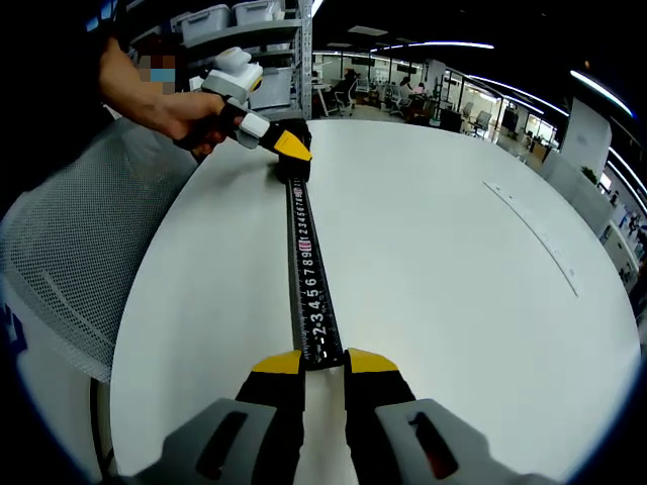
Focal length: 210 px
[request] What's the straight distance from pixel x=473, y=122 over to the black blade at x=305, y=274? A rough figure will do.
[reply] 6.00 meters
[request] Say how far pixel x=328, y=67 is from pixel x=370, y=255. A rough figure will do.
[reply] 6.08 meters
[request] Tell me the distance from the viewpoint to the black blade at x=305, y=274. A rough figure will do.
[reply] 0.17 meters
[request] Say how far pixel x=220, y=417 is from pixel x=161, y=338. A rough figure will do.
[reply] 0.14 meters
[request] Out of pixel x=463, y=294 and pixel x=161, y=338, which is closer in?
[reply] pixel x=161, y=338
[request] Pixel x=199, y=259 is how far from the camera? A rough figure will do.
[reply] 0.19 meters
[request] What's the distance to pixel x=370, y=255 from the camera position? A rough figure will do.
[reply] 0.20 meters
[request] From this vantage point, how far off is pixel x=328, y=67? A rough figure will do.
[reply] 4.03 meters
